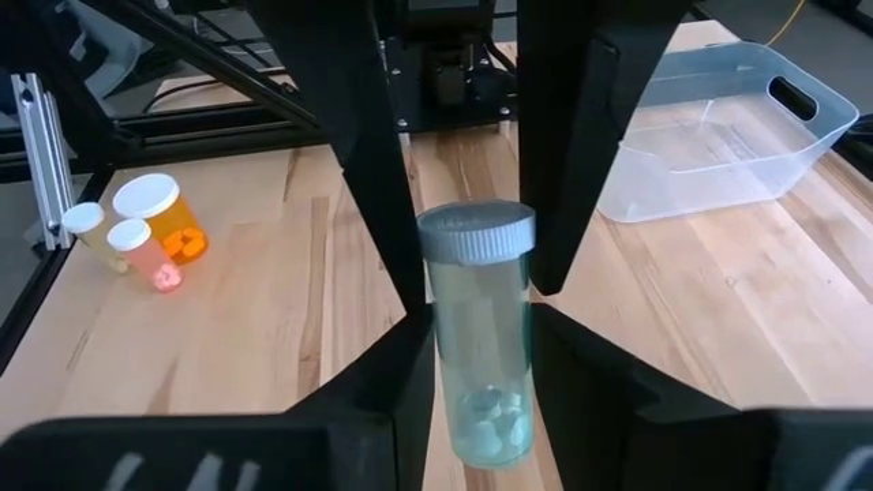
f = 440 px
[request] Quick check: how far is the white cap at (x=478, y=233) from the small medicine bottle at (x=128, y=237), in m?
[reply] Approximately 0.321 m
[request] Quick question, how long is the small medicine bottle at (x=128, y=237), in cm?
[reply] Approximately 6.4 cm
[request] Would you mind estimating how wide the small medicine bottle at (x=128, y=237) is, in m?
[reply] Approximately 0.025 m
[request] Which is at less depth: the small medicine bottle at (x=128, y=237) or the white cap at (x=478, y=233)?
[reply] The white cap
